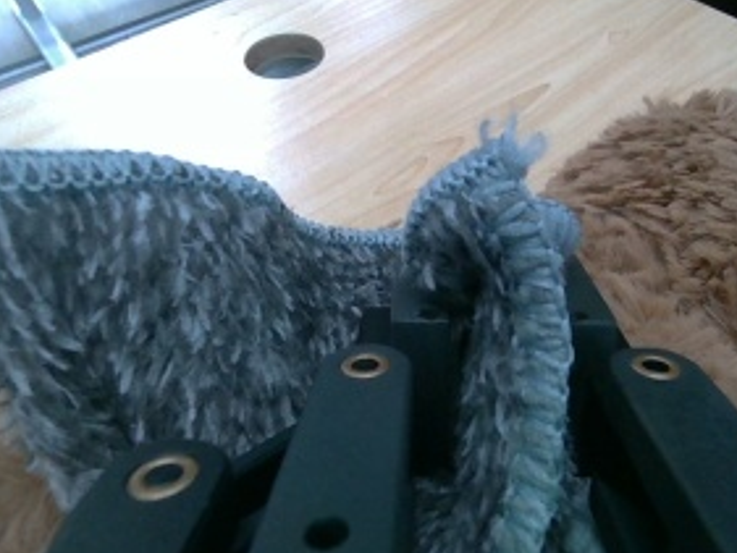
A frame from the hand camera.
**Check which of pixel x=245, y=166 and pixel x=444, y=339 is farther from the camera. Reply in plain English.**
Seen from the camera, of pixel x=245, y=166 and pixel x=444, y=339 the further one is pixel x=245, y=166.

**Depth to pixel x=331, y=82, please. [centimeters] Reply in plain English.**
In this image, the depth of pixel x=331, y=82 is roughly 34.7 cm.

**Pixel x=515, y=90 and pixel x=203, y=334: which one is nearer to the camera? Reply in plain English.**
From the camera's viewpoint, the closer of pixel x=515, y=90 and pixel x=203, y=334 is pixel x=203, y=334.

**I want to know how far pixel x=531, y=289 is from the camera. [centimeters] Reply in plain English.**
Pixel x=531, y=289 has a depth from the camera of 8.1 cm.

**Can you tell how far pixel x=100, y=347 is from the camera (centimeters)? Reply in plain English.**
Pixel x=100, y=347 lies at roughly 12.6 cm from the camera.

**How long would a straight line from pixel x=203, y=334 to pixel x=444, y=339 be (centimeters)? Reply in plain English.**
The direct distance between pixel x=203, y=334 and pixel x=444, y=339 works out to 7.0 cm.

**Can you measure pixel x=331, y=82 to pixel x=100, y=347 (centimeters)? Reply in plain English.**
Straight-line distance, pixel x=331, y=82 to pixel x=100, y=347: 25.9 cm.

